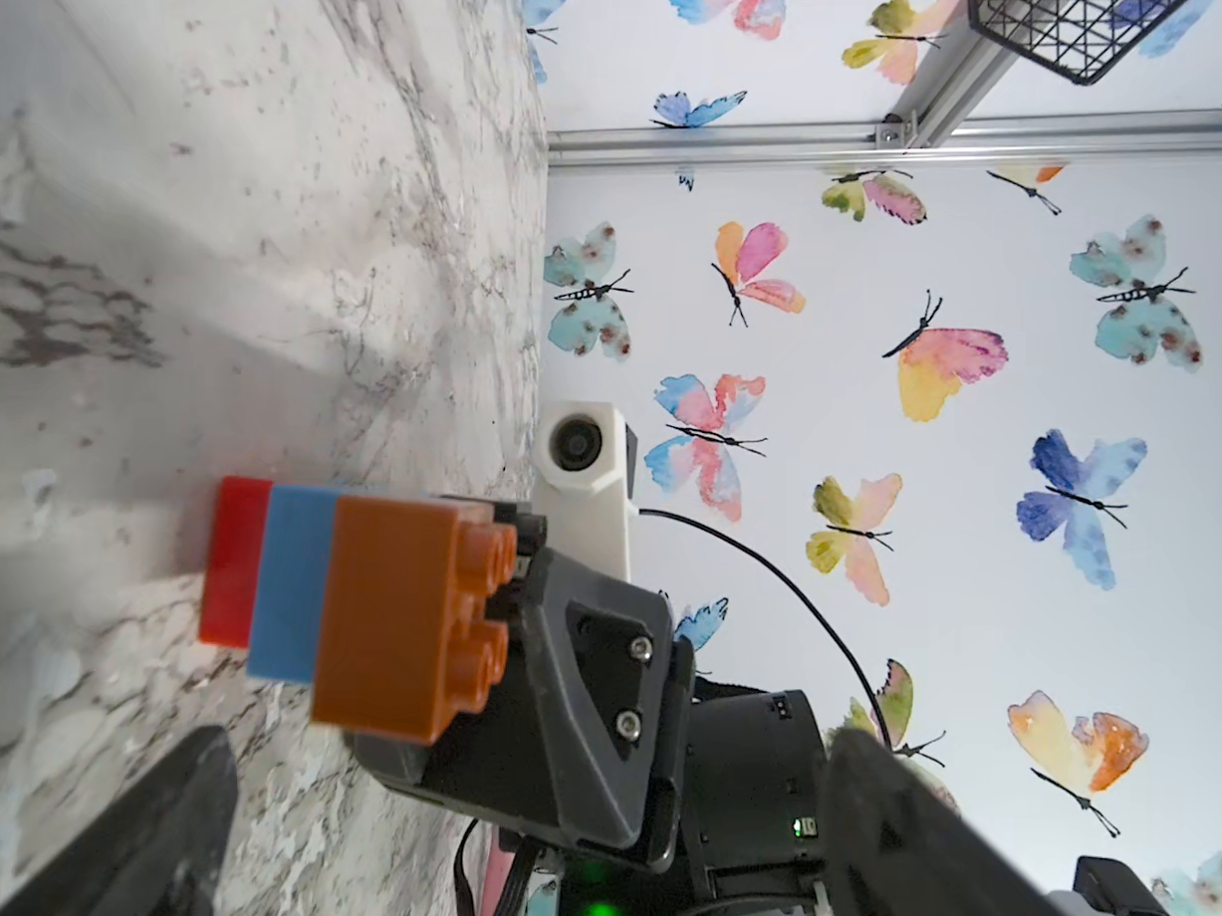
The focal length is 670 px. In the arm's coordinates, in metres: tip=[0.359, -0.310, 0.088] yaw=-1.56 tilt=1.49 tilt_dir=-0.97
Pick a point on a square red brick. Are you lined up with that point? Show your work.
Square red brick: at (234, 564)
Going straight down, the gripper lands at: (48, 734)
Gap right in the image ≈ 0.035 m
Gap up in the image ≈ 0.019 m
Image right, in the arm's axes = (cos(yaw), sin(yaw)) = (cos(-1.56), sin(-1.56)) = (0.011, -1.000)
Image up, in the arm's axes = (-sin(yaw), cos(yaw)) = (1.000, 0.011)
Move = gap right × image right + gap up × image up = 0.035 × (0.011, -1.000) + 0.019 × (1.000, 0.011) = (0.019, -0.035) m
Goal = tip + move = (0.359, -0.310) + (0.019, -0.035) = (0.378, -0.345) m
Length of the move = √(0.019² + (-0.035)²) = 0.040 m
Lined up (within 0.02 m)? 0.040 ≥ 0.02, so no
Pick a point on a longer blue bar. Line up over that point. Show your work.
Longer blue bar: at (294, 583)
Going straight down, the gripper lands at: (48, 734)
Gap right in the image ≈ 0.011 m
Gap up in the image ≈ 0.019 m
Image right, in the arm's axes = (cos(yaw), sin(yaw)) = (cos(-1.56), sin(-1.56)) = (0.011, -1.000)
Image up, in the arm's axes = (-sin(yaw), cos(yaw)) = (1.000, 0.011)
Move = gap right × image right + gap up × image up = 0.011 × (0.011, -1.000) + 0.019 × (1.000, 0.011) = (0.019, -0.011) m
Goal = tip + move = (0.359, -0.310) + (0.019, -0.011) = (0.378, -0.321) m
Length of the move = √(0.019² + (-0.011)²) = 0.022 m
Already lined up (within 0.02 m)? 0.022 ≥ 0.02, so no
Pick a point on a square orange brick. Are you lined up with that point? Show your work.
Square orange brick: at (403, 618)
Going straight down, the gripper lands at: (48, 734)
Gap right in the image ≈ -0.006 m, after correcting for the viewing angle (in raw pixels, the point is right of the landing spot)
Gap up in the image ≈ 0.018 m
Image right, in the arm's axes = (cos(yaw), sin(yaw)) = (cos(-1.56), sin(-1.56)) = (0.011, -1.000)
Image up, in the arm's axes = (-sin(yaw), cos(yaw)) = (1.000, 0.011)
Move = gap right × image right + gap up × image up = -0.006 × (0.011, -1.000) + 0.018 × (1.000, 0.011) = (0.018, 0.006) m
Goal = tip + move = (0.359, -0.310) + (0.018, 0.006) = (0.377, -0.304) m
Length of the move = √(0.018² + 0.006²) = 0.019 m
Lined up (within 0.02 m)? 0.019 < 0.02, so yes
